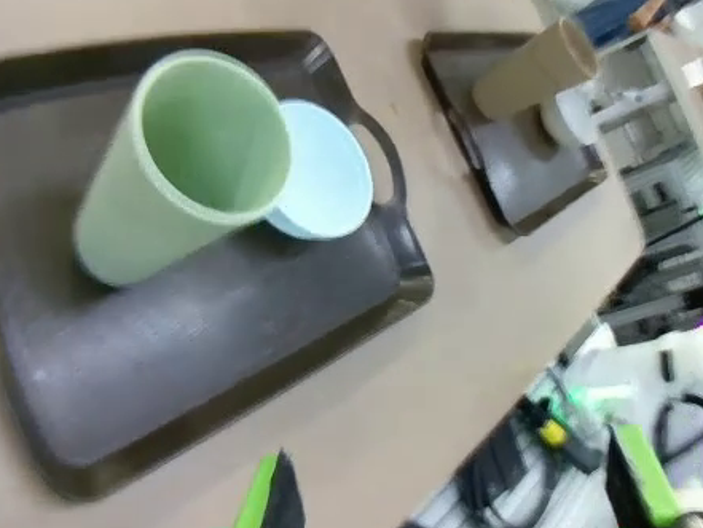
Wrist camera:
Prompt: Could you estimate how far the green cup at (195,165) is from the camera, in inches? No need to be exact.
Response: Looks like 13 inches.

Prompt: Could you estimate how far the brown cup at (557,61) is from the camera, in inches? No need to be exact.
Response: Looks like 26 inches.

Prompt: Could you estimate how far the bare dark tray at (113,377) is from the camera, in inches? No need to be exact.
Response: Looks like 13 inches.

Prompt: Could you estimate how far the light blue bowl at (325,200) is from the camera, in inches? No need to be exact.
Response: Looks like 17 inches.

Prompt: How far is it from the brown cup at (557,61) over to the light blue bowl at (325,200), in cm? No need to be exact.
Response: Estimated: 38 centimetres.

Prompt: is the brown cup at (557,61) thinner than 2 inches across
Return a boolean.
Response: False

